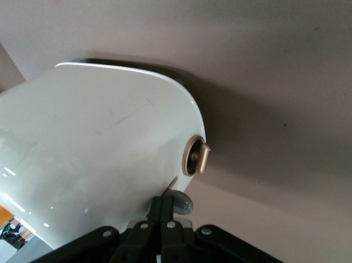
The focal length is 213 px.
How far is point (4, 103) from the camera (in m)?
0.164
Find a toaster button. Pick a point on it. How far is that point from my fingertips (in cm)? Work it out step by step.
Where the fingertips would meet: at (165, 204), depth: about 15.5 cm
Toaster button: at (203, 158), depth: about 19.3 cm
Ahead = object depth - fingertip depth = 19.3 - 15.5 = 3.8 cm
Right of the fingertips: about 3.2 cm
Down from the fingertips: about -2.9 cm
Straight-line distance = sqrt(ahead^2 + right^2 + down^2) = sqrt(3.8^2 + 3.2^2 + (-2.9)^2) = 5.8 cm
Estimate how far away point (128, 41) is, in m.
0.213
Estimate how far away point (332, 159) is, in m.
0.170
